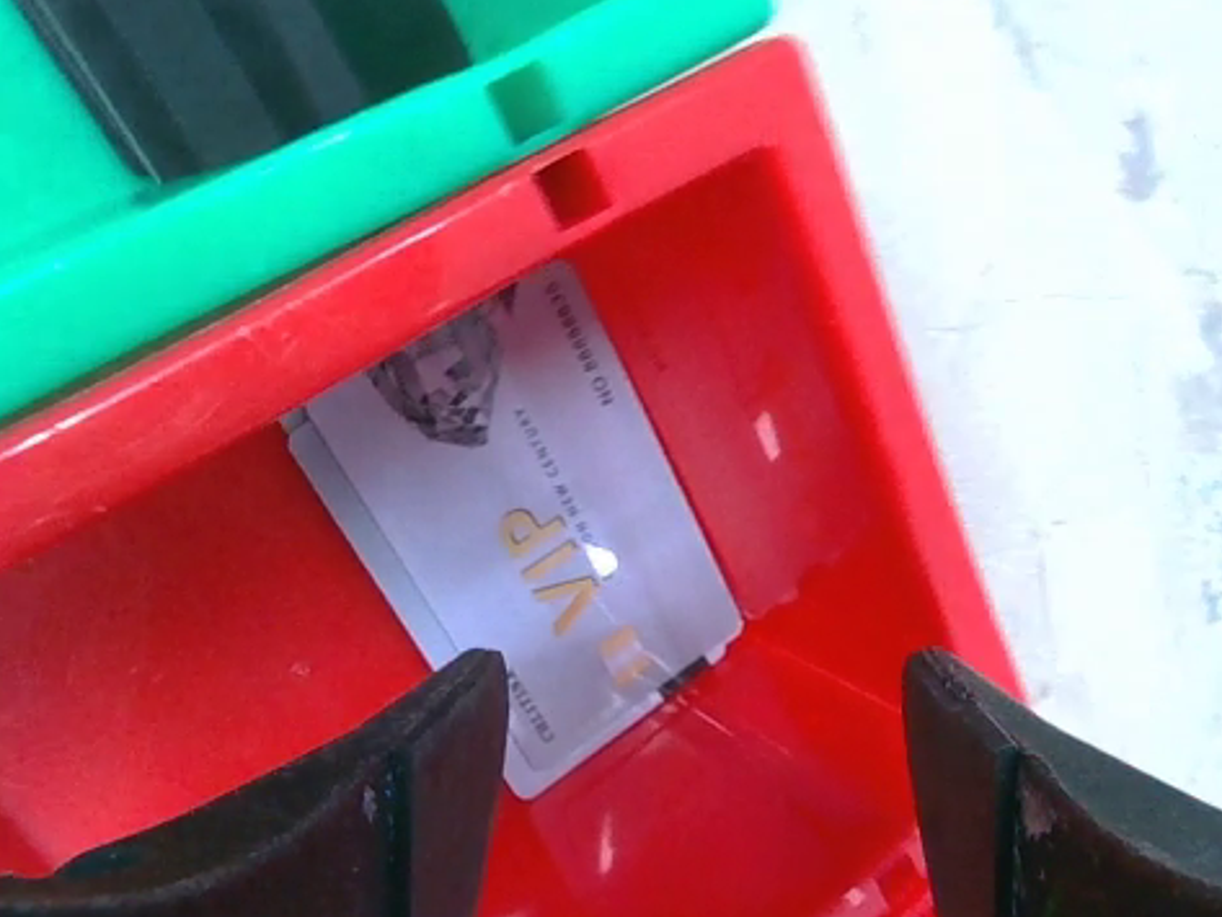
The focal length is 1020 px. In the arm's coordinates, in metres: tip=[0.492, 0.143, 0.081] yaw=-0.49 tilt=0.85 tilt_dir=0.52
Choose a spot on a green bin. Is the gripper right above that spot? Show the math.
Green bin: pixel (24, 290)
Going straight down, the gripper lands at: (553, 592)
Gap right in the image ~ -0.077 m
Gap up in the image ~ 0.052 m
Image right, in the arm's axes = (cos(yaw), sin(yaw)) = (cos(-0.49), sin(-0.49)) = (0.882, -0.471)
Image up, in the arm's axes = (-sin(yaw), cos(yaw)) = (0.471, 0.882)
Move = gap right * image right + gap up * image up = -0.077 * (0.882, -0.471) + 0.052 * (0.471, 0.882) = (-0.043, 0.082) m
New position = tip + move = (0.492, 0.143) + (-0.043, 0.082) = (0.449, 0.225) m
Distance to move = sqrt((-0.043)**2 + 0.082**2) = 0.093 m
Lined up (within 0.02 m)? 0.093 >= 0.02, so no
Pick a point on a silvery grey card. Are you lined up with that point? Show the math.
Silvery grey card: pixel (515, 535)
Going straight down, the gripper lands at: (553, 592)
Gap right in the image ~ -0.007 m
Gap up in the image ~ 0.011 m
Image right, in the arm's axes = (cos(yaw), sin(yaw)) = (cos(-0.49), sin(-0.49)) = (0.882, -0.471)
Image up, in the arm's axes = (-sin(yaw), cos(yaw)) = (0.471, 0.882)
Move = gap right * image right + gap up * image up = -0.007 * (0.882, -0.471) + 0.011 * (0.471, 0.882) = (-0.001, 0.013) m
New position = tip + move = (0.492, 0.143) + (-0.001, 0.013) = (0.491, 0.156) m
Distance to move = sqrt((-0.001)**2 + 0.013**2) = 0.013 m
Lined up (within 0.02 m)? 0.013 < 0.02, so yes
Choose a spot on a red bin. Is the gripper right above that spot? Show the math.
Red bin: pixel (127, 703)
Going straight down, the gripper lands at: (553, 592)
Gap right in the image ~ -0.074 m
Gap up in the image ~ -0.011 m
Image right, in the arm's axes = (cos(yaw), sin(yaw)) = (cos(-0.49), sin(-0.49)) = (0.882, -0.471)
Image up, in the arm's axes = (-sin(yaw), cos(yaw)) = (0.471, 0.882)
Move = gap right * image right + gap up * image up = -0.074 * (0.882, -0.471) + (-0.011) * (0.471, 0.882) = (-0.070, 0.025) m
New position = tip + move = (0.492, 0.143) + (-0.070, 0.025) = (0.422, 0.168) m
Distance to move = sqrt((-0.070)**2 + 0.025**2) = 0.074 m
Lined up (within 0.02 m)? 0.074 >= 0.02, so no
